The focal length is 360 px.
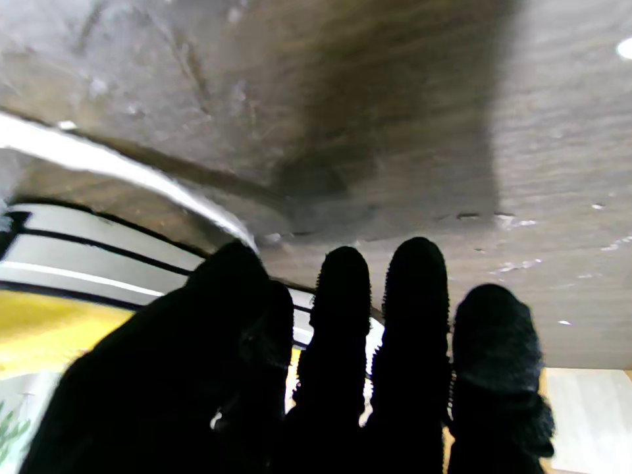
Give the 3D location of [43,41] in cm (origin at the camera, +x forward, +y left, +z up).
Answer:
(7.3, 5.5, 3.9)

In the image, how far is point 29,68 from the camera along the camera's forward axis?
0.08m

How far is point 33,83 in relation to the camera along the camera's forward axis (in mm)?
83

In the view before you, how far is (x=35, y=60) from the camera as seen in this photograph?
77mm

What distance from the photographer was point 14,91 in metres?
0.09

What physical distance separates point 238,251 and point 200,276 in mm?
13

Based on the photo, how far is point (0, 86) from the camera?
0.08 m

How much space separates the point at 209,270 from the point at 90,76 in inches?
1.97

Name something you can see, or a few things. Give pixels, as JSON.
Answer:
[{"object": "striped sole", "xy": [50, 243]}]

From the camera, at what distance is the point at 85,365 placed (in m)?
0.06

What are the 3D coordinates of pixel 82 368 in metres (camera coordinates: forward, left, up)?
(0.059, 0.039, -0.022)

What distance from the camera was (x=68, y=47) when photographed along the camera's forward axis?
7.4 cm

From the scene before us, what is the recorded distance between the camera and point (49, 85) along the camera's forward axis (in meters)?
0.08
